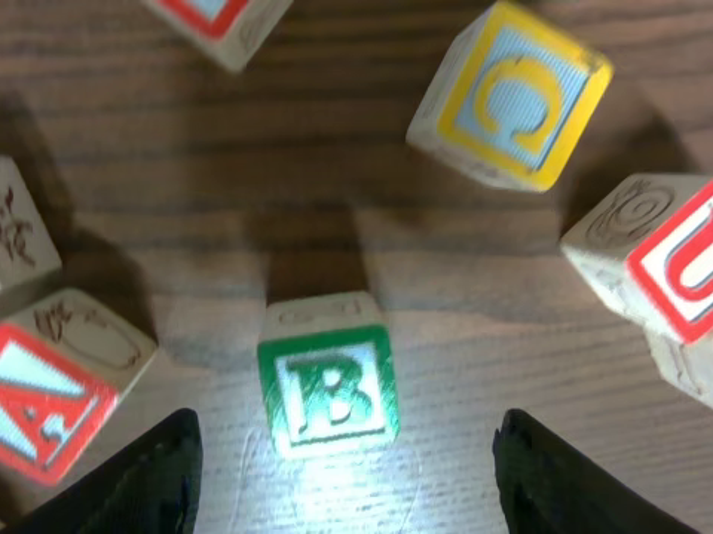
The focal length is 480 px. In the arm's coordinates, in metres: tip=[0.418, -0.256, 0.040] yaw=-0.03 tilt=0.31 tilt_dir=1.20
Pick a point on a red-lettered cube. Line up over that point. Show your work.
Red-lettered cube: at (670, 249)
Spot straight below the gripper: (334, 403)
Error right in the image ≈ 0.077 m
Error up in the image ≈ 0.035 m
Image right, in the arm's axes = (cos(yaw), sin(yaw)) = (cos(-0.03), sin(-0.03)) = (1.000, -0.030)
Image up, in the arm's axes = (-sin(yaw), cos(yaw)) = (0.030, 1.000)
Move = error right × image right + error up × image up = 0.077 × (1.000, -0.030) + 0.035 × (0.030, 1.000) = (0.078, 0.033) m
Target = tip + move = (0.418, -0.256) + (0.078, 0.033) = (0.496, -0.223) m
Distance to move = √(0.078² + 0.033²) = 0.085 m
Lined up already (within 0.02 m)? 0.085 ≥ 0.02, so no
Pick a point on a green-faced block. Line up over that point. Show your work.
Green-faced block: at (327, 365)
Spot straight below the gripper: (334, 403)
Error right in the image ≈ -0.002 m
Error up in the image ≈ 0.009 m
Image right, in the arm's axes = (cos(yaw), sin(yaw)) = (cos(-0.03), sin(-0.03)) = (1.000, -0.030)
Image up, in the arm's axes = (-sin(yaw), cos(yaw)) = (0.030, 1.000)
Move = error right × image right + error up × image up = -0.002 × (1.000, -0.030) + 0.009 × (0.030, 1.000) = (-0.002, 0.009) m
Target = tip + move = (0.418, -0.256) + (-0.002, 0.009) = (0.416, -0.247) m
Distance to move = √((-0.002)² + 0.009²) = 0.009 m
Lined up already (within 0.02 m)? 0.009 < 0.02, so yes
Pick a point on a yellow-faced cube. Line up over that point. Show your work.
Yellow-faced cube: at (522, 80)
Spot straight below the gripper: (334, 403)
Error right in the image ≈ 0.038 m
Error up in the image ≈ 0.071 m
Image right, in the arm's axes = (cos(yaw), sin(yaw)) = (cos(-0.03), sin(-0.03)) = (1.000, -0.030)
Image up, in the arm's axes = (-sin(yaw), cos(yaw)) = (0.030, 1.000)
Move = error right × image right + error up × image up = 0.038 × (1.000, -0.030) + 0.071 × (0.030, 1.000) = (0.040, 0.070) m
Target = tip + move = (0.418, -0.256) + (0.040, 0.070) = (0.458, -0.186) m
Distance to move = √(0.040² + 0.070²) = 0.081 m
Lined up already (within 0.02 m)? 0.081 ≥ 0.02, so no
